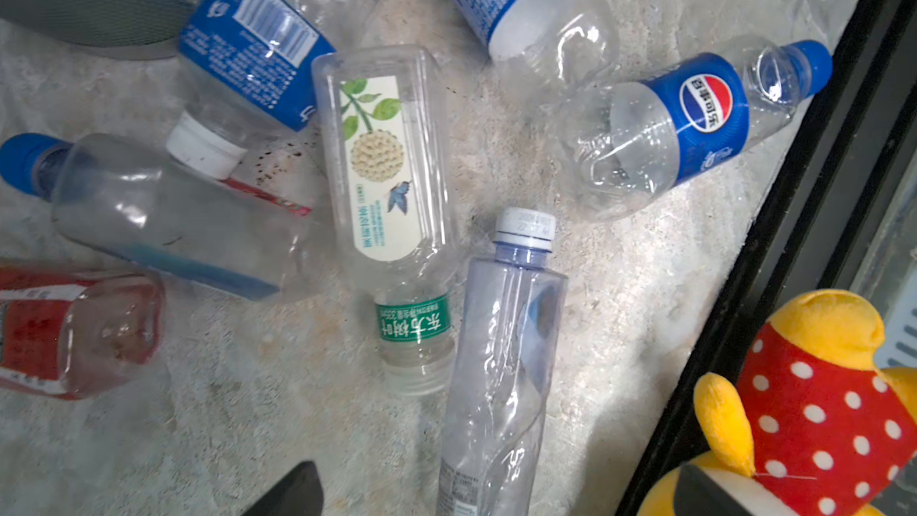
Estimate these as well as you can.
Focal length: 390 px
[request] With the camera turned upside down around its lens axis, which side of the Pepsi bottle at pixel (638, 135) would the white-capped bottle at pixel (382, 110) be on, right or left?
[reply] Right
[request] If the white-capped bottle at pixel (382, 110) drifted to the left in the image, would it gain clearance from the blue cap at pixel (813, 50)?
[reply] Yes
[request] Camera's-eye view: which sideways move, left or right, would risk hitting the blue cap at pixel (813, 50)?
[reply] Right
